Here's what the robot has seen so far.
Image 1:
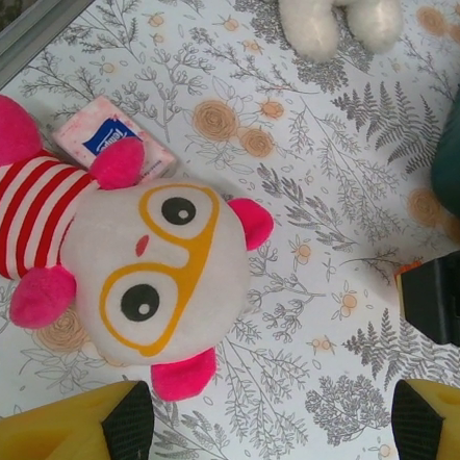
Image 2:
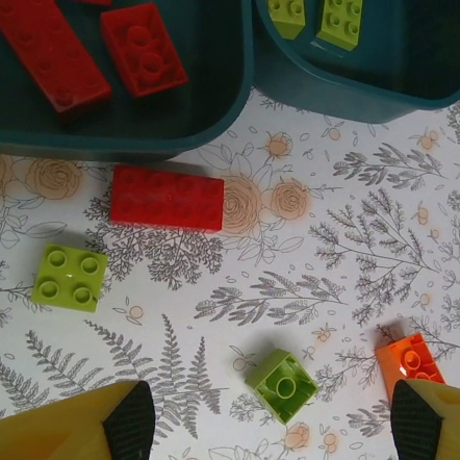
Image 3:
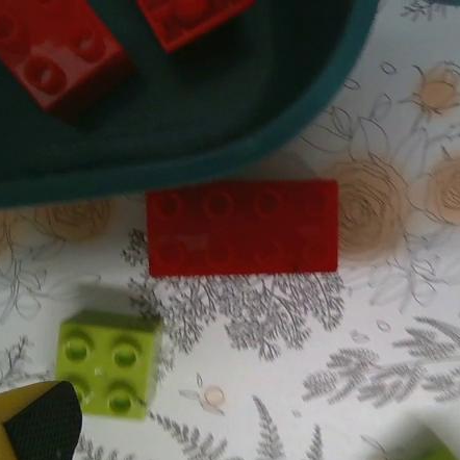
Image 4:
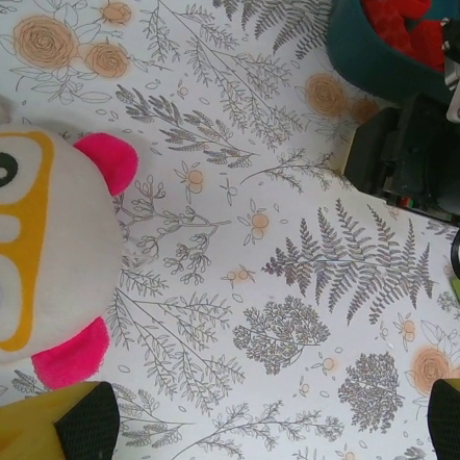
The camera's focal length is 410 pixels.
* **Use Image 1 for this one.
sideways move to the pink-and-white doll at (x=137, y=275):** Left by 72 mm.
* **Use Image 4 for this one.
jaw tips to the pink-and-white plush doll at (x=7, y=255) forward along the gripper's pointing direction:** 91 mm.
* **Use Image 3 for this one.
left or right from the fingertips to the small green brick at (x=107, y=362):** Left.
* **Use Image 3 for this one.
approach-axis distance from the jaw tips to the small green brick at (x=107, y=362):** 36 mm.
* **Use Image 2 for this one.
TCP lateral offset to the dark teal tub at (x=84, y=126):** Left by 106 mm.
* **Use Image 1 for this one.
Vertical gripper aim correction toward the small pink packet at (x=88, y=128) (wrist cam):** Up.
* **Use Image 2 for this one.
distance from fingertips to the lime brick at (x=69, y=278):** 157 mm.
